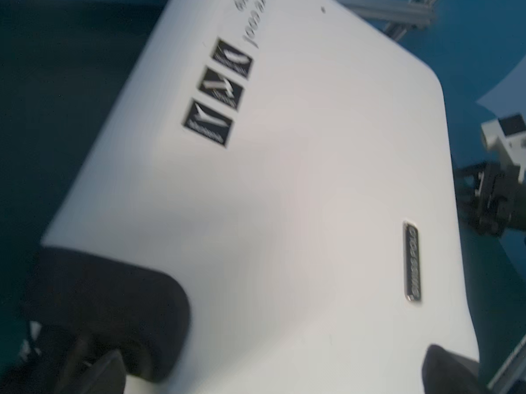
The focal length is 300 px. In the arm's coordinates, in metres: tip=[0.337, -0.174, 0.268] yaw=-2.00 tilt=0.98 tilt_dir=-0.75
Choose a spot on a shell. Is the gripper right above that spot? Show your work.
Shell: at (292, 172)
Going straight down, the gripper lands at: (216, 338)
Error right in the image ≈ 0.043 m
Error up in the image ≈ 0.092 m
Image right, in the arm's axes = (cos(yaw), sin(yaw)) = (cos(-2.00), sin(-2.00)) = (-0.416, -0.909)
Image up, in the arm's axes = (-sin(yaw), cos(yaw)) = (0.909, -0.416)
Move = error right × image right + error up × image up = 0.043 × (-0.416, -0.909) + 0.092 × (0.909, -0.416) = (0.066, -0.077) m
New position = tip + move = (0.337, -0.174) + (0.066, -0.077) = (0.403, -0.251) m
Length of the move = √(0.066² + (-0.077)²) = 0.101 m
Lined up (within 0.02 m)? 0.101 ≥ 0.02, so no
